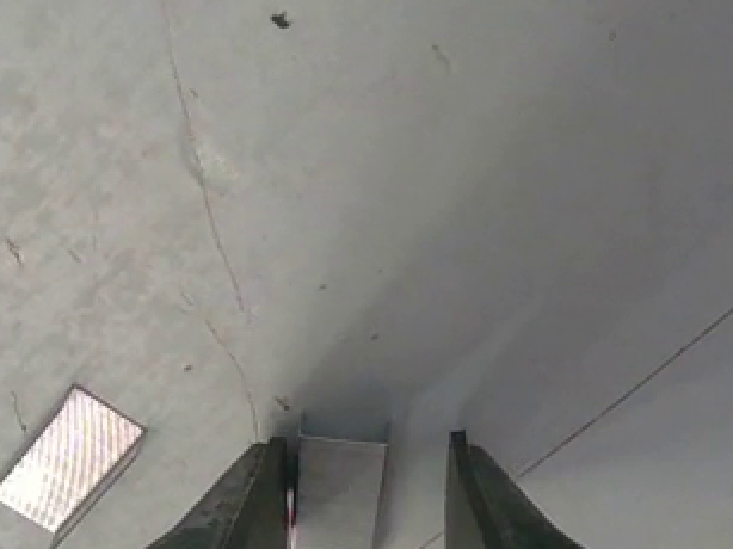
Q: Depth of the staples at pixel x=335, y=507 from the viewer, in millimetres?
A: 151 millimetres
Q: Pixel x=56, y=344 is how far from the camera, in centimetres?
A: 14.3 centimetres
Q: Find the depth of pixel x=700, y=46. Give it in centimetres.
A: 12.0 centimetres
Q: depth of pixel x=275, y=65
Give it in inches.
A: 4.9 inches
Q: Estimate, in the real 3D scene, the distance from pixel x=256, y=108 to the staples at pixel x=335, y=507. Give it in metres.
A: 0.061 metres
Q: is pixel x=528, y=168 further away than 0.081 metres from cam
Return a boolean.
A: True
